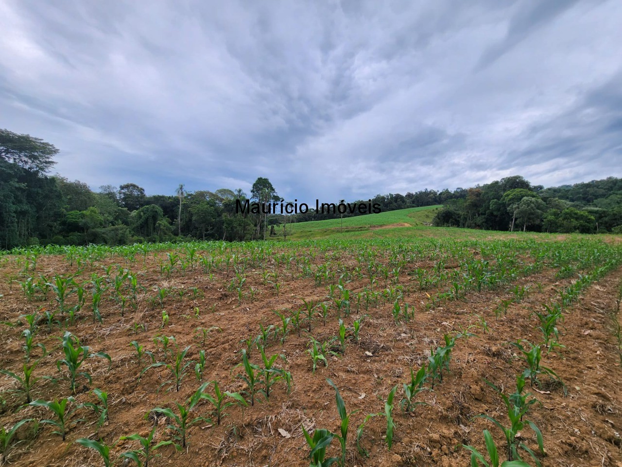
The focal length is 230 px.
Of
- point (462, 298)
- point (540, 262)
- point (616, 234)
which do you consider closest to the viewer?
point (462, 298)

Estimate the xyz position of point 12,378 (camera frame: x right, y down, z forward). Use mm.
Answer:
(-2859, 1389, 2195)

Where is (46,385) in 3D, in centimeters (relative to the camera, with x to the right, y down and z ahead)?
(-246, 141, 213)

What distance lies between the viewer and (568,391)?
230cm

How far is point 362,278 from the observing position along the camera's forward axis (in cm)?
618

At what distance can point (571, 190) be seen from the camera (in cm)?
7062

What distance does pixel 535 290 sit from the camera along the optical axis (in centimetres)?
564

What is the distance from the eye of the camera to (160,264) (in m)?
5.90

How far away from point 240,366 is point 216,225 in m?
43.0

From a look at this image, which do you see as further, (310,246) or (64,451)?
(310,246)

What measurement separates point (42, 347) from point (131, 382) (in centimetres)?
119

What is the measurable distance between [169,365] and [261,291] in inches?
102

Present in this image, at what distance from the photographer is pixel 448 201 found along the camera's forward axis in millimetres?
63906

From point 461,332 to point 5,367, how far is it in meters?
5.20

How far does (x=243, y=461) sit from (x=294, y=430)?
407 millimetres

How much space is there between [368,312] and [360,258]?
15.8 ft

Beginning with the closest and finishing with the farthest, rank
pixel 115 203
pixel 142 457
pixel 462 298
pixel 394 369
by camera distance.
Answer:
pixel 142 457
pixel 394 369
pixel 462 298
pixel 115 203

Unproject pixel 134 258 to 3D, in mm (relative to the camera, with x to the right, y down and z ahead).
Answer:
(-5413, 767, 7027)

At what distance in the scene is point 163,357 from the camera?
263 centimetres

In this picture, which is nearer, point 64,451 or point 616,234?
point 64,451

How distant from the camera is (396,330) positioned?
3393 millimetres

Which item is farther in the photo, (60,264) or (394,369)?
(60,264)

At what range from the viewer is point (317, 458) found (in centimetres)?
146
